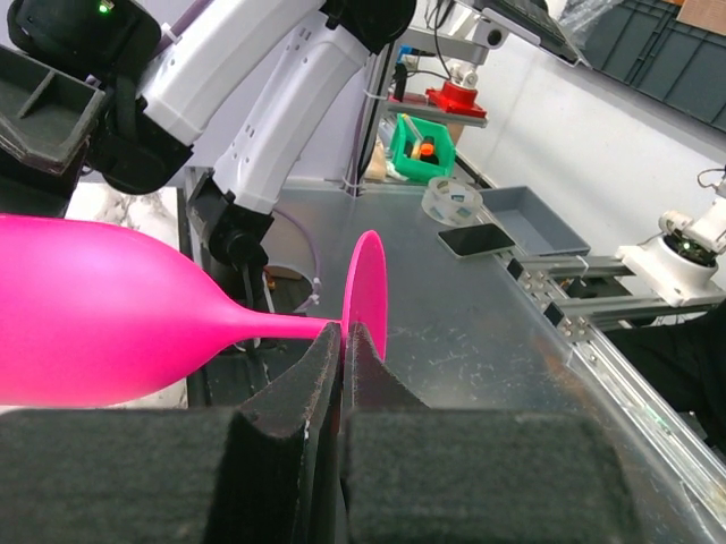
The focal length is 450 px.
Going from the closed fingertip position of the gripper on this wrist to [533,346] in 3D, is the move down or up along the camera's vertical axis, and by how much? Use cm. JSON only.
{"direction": "down", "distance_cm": 8.0}

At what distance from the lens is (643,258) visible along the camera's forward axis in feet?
2.735

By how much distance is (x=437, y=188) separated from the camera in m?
0.860

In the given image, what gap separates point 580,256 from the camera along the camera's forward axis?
83.3 cm

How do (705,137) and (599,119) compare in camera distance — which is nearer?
(705,137)

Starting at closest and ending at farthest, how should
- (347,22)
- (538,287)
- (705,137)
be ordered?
(347,22) < (538,287) < (705,137)

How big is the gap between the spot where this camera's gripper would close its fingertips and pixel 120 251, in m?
0.092

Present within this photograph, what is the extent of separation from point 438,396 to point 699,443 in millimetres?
359

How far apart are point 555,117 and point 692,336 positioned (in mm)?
2069

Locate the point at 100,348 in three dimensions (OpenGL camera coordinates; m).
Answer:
(-0.095, -0.025, -0.157)

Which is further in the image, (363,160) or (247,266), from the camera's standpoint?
(363,160)

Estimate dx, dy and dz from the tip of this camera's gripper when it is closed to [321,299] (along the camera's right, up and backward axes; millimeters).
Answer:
(-54, -11, -448)

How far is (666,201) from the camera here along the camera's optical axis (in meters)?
2.051

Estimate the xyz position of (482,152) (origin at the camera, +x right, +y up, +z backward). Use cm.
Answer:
(83.7, 90.4, -320.3)

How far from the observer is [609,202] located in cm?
231.7

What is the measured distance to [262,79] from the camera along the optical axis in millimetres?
700

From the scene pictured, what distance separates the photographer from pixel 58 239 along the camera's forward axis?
0.536ft

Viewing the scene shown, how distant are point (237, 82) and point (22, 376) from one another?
0.948ft

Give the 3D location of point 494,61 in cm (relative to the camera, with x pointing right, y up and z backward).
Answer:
(86.8, 147.4, -301.2)

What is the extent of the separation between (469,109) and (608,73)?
4.288ft

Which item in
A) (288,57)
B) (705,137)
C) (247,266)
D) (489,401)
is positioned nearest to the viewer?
(288,57)

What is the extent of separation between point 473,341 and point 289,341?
0.254 m

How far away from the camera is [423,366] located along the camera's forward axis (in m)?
0.551

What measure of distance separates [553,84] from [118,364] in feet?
9.612

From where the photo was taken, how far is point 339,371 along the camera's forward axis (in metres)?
0.111

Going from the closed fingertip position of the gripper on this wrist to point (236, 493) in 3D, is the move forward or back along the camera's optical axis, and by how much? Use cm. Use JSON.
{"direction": "back", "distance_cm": 11.1}

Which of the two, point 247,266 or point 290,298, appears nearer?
point 247,266
